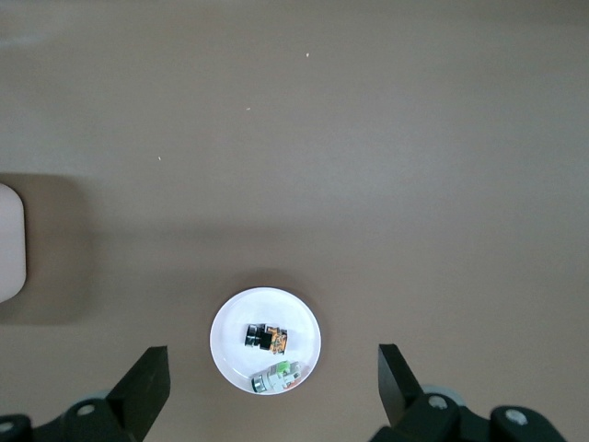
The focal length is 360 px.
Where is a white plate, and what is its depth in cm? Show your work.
Location: (271, 306)
Endpoints: (210, 341), (320, 341)
Size in the image = 320 − 210 = 110 px
Actual size ≈ 18.4 cm
Depth = focal length × actual size / size in the image = 360 × 18.4 / 110 = 60.2 cm
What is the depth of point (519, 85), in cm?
57.3
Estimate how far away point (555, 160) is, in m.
0.582
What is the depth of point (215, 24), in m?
0.570
